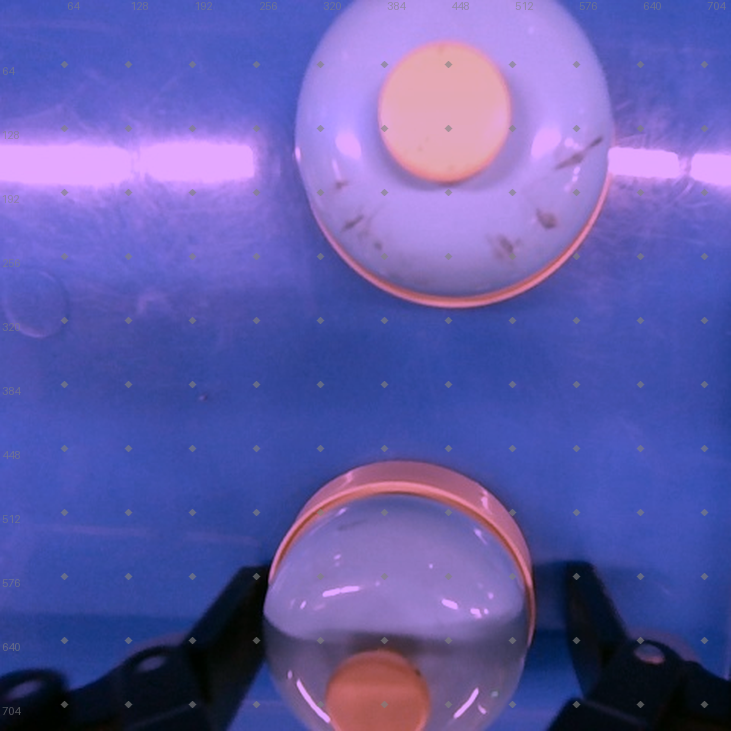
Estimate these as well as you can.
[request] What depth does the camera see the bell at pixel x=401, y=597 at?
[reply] 11cm
